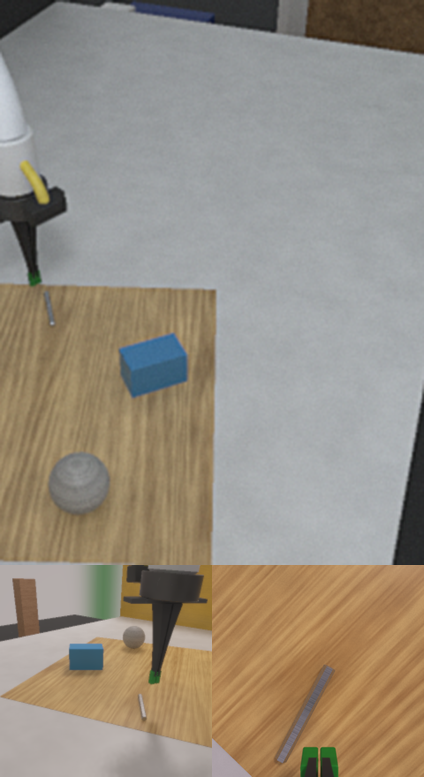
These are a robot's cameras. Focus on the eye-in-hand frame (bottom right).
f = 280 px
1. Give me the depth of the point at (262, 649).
19.0 cm
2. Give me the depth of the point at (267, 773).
19.7 cm
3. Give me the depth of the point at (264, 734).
19.5 cm
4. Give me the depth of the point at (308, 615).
18.8 cm
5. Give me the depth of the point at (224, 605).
18.9 cm
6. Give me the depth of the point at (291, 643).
19.0 cm
